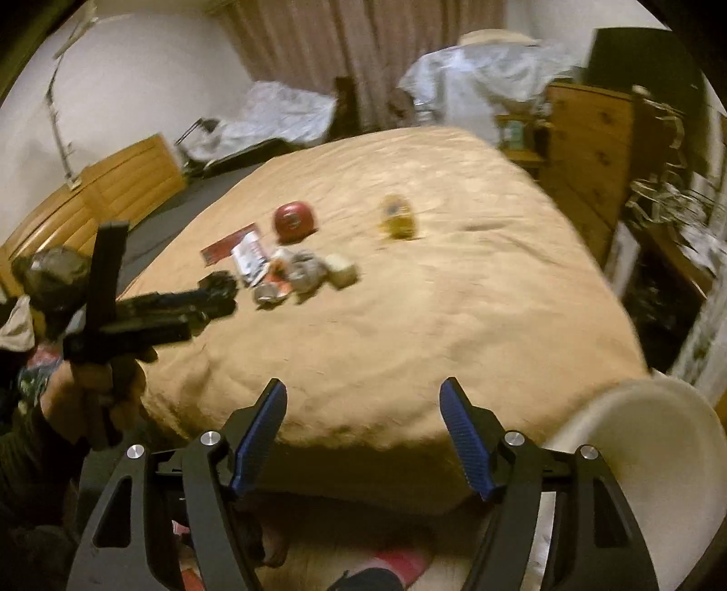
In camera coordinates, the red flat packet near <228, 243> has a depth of 50 centimetres.
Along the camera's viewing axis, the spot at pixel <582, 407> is 18 centimetres out.
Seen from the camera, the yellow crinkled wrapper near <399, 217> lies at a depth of 40 centimetres.
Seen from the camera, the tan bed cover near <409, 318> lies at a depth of 30 centimetres.
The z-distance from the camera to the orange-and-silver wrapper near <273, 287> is 37 centimetres.
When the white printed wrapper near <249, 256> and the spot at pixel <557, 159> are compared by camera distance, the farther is the spot at pixel <557, 159>.
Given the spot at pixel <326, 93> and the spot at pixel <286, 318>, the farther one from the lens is the spot at pixel <326, 93>.
